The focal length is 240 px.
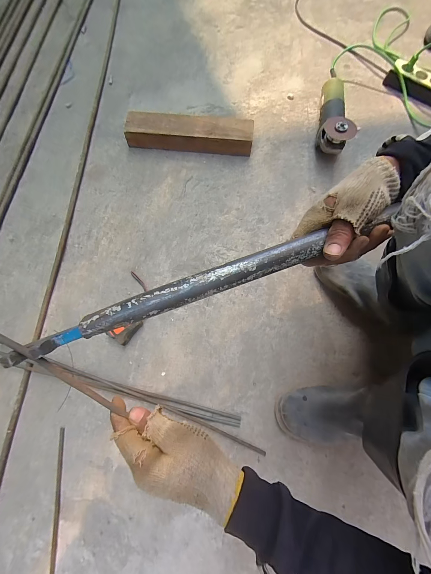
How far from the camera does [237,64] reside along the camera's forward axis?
0.771 m

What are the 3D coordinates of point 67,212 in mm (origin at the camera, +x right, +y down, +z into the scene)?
(-385, -194, 622)

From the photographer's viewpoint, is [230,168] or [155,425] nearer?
[155,425]

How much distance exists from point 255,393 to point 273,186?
53.0 cm

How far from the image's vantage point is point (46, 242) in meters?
0.608

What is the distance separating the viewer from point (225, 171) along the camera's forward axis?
670 millimetres

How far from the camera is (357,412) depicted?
434 mm

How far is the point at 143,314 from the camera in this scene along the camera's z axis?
0.854ft

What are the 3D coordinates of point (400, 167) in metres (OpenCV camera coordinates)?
(0.216, -0.139, 0.280)

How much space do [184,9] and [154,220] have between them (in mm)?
801

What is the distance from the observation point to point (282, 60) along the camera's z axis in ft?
2.559

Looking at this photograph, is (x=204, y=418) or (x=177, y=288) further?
(x=204, y=418)

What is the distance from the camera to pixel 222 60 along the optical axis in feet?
2.534

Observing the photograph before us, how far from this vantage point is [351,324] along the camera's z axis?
555 millimetres

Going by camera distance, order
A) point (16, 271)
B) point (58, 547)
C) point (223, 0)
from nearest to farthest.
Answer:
point (58, 547) < point (16, 271) < point (223, 0)

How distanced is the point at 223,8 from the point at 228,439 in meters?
1.315

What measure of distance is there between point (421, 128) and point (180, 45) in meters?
0.785

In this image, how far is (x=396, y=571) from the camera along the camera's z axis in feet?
0.682

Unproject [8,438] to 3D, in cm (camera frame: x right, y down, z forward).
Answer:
(-42.0, 30.6, 48.5)

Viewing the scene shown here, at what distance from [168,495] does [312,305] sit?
1.511ft

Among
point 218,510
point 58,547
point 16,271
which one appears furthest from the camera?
point 16,271

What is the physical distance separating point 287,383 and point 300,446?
12.1cm

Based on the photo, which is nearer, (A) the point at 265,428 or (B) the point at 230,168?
(A) the point at 265,428
